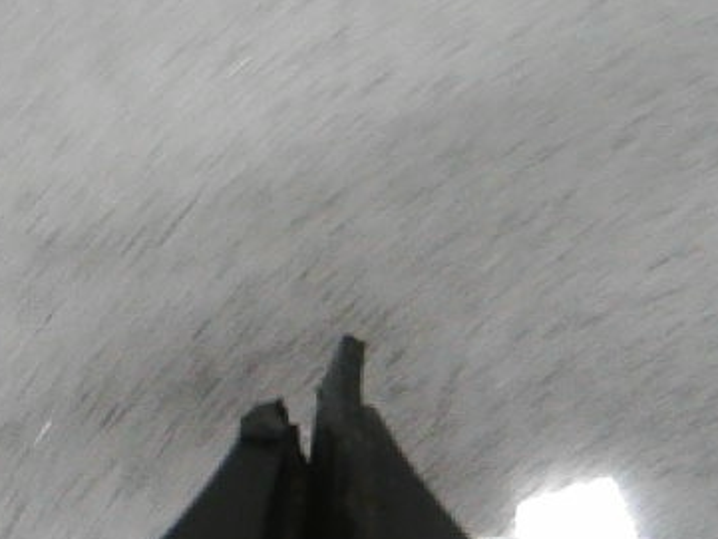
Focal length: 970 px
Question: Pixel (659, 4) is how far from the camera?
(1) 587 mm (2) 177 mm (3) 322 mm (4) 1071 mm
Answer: (3) 322 mm

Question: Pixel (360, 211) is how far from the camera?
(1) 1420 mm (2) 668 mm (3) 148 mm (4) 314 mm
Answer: (4) 314 mm

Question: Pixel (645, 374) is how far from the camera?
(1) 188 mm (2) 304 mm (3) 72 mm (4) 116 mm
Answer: (2) 304 mm

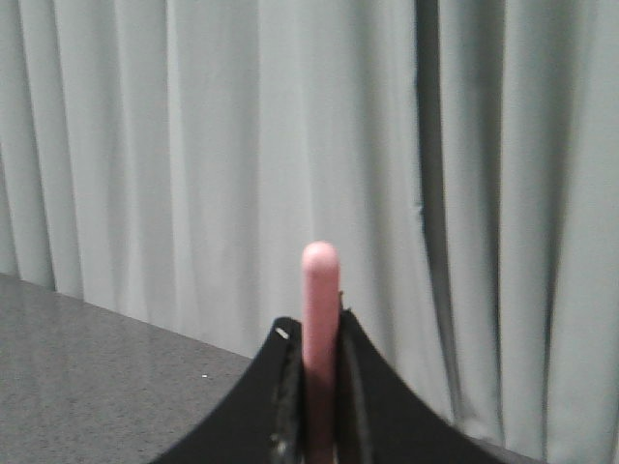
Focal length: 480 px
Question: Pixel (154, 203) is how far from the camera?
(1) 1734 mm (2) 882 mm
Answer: (2) 882 mm

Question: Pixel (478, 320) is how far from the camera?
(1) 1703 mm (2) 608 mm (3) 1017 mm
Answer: (2) 608 mm

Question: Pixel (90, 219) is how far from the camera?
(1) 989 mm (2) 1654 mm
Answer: (1) 989 mm

